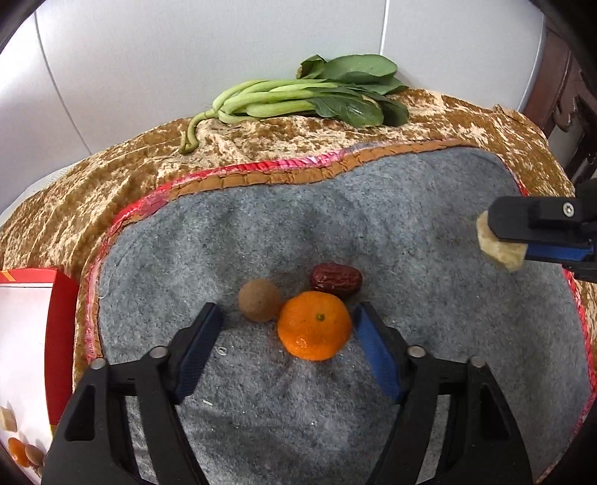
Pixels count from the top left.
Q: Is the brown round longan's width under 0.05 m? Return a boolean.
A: True
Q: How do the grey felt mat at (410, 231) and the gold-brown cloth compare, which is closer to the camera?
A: The grey felt mat
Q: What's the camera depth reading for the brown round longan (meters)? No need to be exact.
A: 0.11 m
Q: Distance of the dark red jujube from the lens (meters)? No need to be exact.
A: 0.11 m
